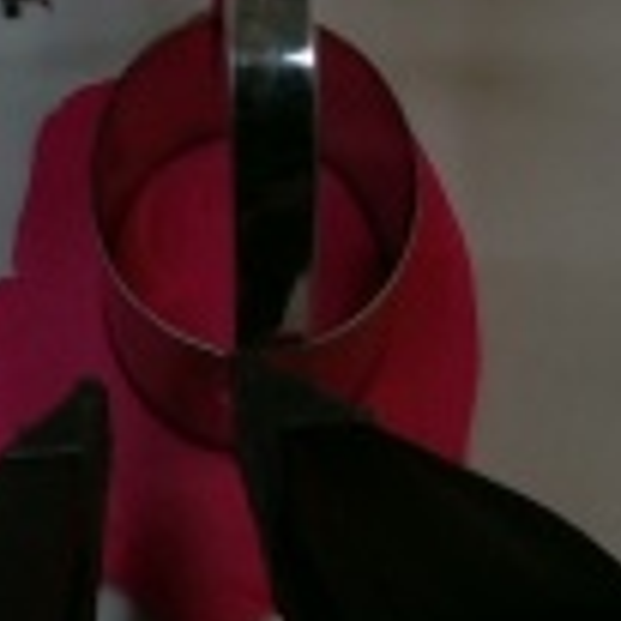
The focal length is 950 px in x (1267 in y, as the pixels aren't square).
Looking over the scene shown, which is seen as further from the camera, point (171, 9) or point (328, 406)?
point (171, 9)

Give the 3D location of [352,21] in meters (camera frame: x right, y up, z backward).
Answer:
(0.009, 0.049, -0.216)

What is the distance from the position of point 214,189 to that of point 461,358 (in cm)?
5.1

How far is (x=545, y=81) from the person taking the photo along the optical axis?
213mm

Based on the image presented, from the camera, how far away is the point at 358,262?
16.6cm

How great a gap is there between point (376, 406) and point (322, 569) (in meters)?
0.064

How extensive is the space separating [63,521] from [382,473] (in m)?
0.035

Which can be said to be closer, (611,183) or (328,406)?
(328,406)

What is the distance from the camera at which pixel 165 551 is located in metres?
0.158

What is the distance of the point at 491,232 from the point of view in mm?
196

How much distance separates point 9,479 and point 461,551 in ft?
0.159

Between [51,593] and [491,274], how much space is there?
0.123m

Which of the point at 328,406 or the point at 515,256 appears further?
the point at 515,256

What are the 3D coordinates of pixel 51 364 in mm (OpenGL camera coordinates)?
(-48, -8, -170)

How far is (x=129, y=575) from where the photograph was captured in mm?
156

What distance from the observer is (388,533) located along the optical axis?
0.095m

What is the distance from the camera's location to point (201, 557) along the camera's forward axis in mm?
158

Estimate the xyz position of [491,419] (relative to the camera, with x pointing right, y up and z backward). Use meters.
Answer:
(0.032, -0.015, -0.180)

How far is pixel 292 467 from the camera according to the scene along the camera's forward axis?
0.116 m

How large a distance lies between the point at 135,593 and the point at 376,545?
73 millimetres

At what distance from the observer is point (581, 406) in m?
0.183
